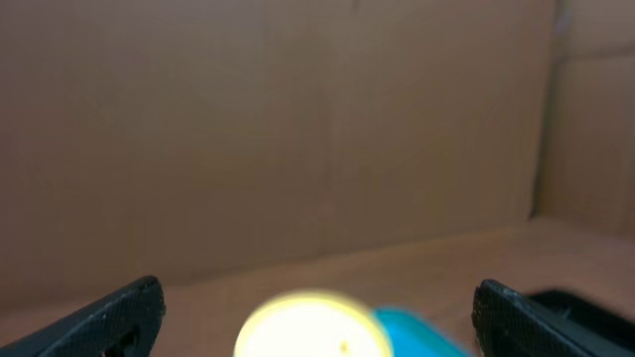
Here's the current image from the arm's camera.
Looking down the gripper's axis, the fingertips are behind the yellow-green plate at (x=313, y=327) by 23 cm.
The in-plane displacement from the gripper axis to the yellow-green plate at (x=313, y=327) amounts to 1 cm left and 30 cm down.
